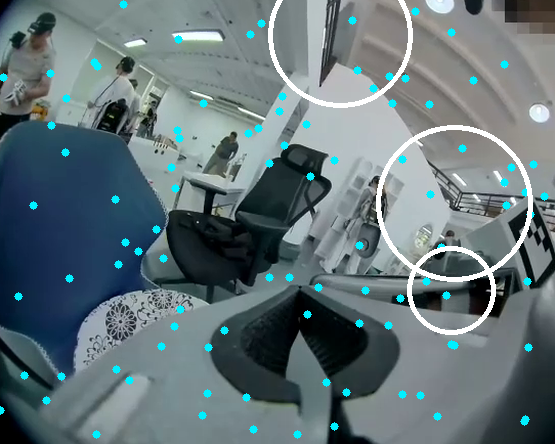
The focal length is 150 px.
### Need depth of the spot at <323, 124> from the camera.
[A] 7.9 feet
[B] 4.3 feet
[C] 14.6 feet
[A] 7.9 feet

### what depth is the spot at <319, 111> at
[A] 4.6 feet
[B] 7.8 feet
[B] 7.8 feet

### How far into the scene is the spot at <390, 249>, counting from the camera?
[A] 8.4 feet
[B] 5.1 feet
[A] 8.4 feet

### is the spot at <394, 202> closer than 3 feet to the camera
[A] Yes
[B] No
[B] No

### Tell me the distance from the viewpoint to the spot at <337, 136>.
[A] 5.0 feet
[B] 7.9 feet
[B] 7.9 feet

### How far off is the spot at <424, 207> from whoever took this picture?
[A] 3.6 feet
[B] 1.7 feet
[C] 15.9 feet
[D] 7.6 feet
[D] 7.6 feet

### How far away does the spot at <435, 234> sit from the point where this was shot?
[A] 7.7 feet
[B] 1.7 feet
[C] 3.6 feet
[A] 7.7 feet

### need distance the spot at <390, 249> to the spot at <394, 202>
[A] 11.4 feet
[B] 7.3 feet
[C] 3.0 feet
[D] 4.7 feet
[C] 3.0 feet

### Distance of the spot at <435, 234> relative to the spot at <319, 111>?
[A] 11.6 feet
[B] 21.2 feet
[A] 11.6 feet

